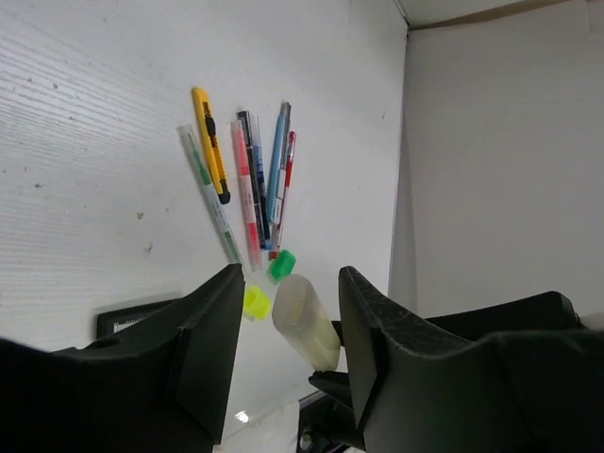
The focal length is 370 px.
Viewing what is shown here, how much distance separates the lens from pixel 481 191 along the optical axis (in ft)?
2.543

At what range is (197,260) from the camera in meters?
0.328

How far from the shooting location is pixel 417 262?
818 mm

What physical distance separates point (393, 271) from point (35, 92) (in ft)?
2.427

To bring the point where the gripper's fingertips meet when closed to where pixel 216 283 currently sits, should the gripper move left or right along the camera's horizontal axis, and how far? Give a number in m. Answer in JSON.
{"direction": "left", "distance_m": 0.023}

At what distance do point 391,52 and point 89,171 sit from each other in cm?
64.6

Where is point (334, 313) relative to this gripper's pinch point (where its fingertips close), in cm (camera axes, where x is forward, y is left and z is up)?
(40.9, -5.1, -10.8)

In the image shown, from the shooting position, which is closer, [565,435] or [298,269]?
[565,435]

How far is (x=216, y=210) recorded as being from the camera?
335 mm

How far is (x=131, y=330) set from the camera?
0.084 meters

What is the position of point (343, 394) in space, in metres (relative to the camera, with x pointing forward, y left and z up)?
(0.185, -0.019, -0.081)

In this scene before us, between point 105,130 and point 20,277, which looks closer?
point 20,277

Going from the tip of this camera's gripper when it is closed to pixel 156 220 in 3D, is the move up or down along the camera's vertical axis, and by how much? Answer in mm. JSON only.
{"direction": "up", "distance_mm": 25}

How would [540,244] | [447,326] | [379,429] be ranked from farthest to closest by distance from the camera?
1. [540,244]
2. [447,326]
3. [379,429]

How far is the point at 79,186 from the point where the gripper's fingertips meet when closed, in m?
0.175

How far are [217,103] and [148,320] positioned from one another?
288 millimetres

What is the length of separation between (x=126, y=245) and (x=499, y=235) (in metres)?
0.717

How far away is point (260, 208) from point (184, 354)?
0.308 m

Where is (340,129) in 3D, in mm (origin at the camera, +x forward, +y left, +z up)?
(549, -53, 152)

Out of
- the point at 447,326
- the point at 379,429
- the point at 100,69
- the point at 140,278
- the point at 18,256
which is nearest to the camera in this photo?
the point at 379,429

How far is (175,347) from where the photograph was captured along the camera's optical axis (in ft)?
0.248

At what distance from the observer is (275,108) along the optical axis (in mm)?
414

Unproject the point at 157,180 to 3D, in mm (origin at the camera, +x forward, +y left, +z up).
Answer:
(290, 116, 40)

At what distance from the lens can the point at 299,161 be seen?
0.460 metres

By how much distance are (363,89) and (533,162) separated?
39.7 cm

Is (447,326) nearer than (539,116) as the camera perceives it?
Yes

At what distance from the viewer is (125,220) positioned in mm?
269
